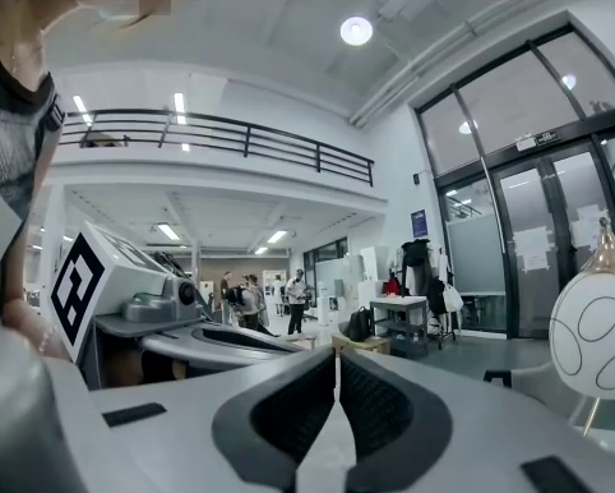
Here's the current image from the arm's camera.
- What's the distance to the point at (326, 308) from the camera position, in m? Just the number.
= 5.106
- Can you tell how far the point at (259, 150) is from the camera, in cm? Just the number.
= 291.0
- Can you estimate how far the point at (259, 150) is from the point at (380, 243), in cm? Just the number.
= 276.1
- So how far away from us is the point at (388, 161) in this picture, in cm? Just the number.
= 349.8
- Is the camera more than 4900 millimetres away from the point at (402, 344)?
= nope
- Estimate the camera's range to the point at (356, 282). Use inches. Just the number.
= 144.6
